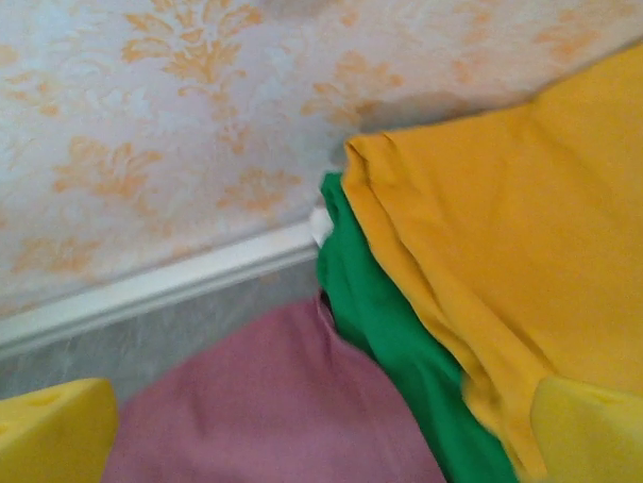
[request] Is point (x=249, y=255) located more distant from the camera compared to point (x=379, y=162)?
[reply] yes
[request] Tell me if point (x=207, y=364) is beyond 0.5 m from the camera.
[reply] no
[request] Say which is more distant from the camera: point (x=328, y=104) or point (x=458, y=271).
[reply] The farther one is point (x=328, y=104).
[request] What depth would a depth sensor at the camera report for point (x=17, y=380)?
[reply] Approximately 0.281 m.
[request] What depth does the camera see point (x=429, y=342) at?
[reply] Point (x=429, y=342) sits about 0.220 m away.
